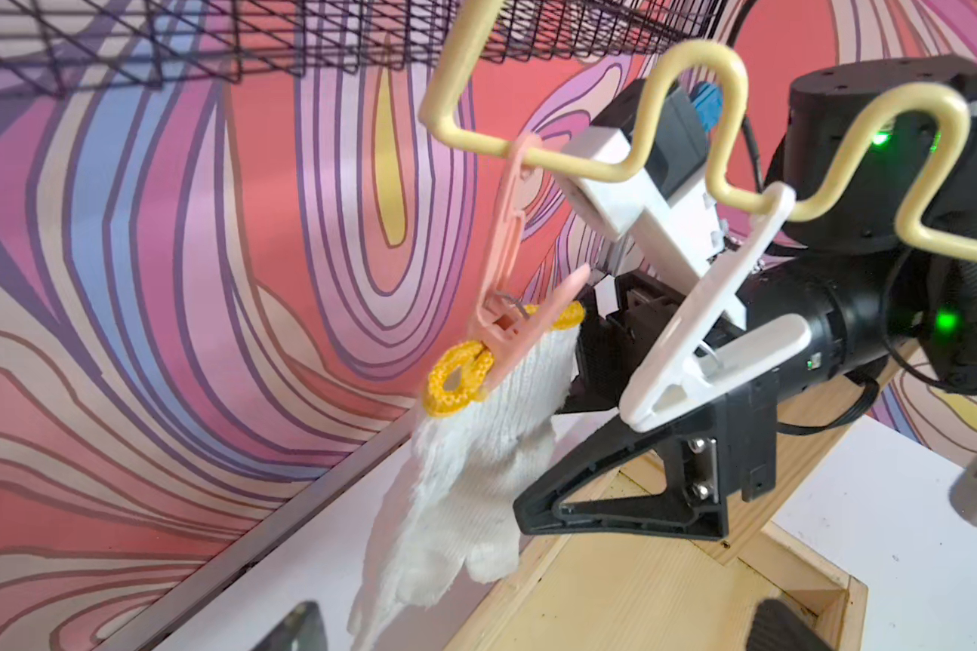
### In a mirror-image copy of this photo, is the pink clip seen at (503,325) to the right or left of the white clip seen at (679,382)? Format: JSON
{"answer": "right"}

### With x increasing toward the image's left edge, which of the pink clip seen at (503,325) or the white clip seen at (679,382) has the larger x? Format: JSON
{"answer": "the pink clip"}

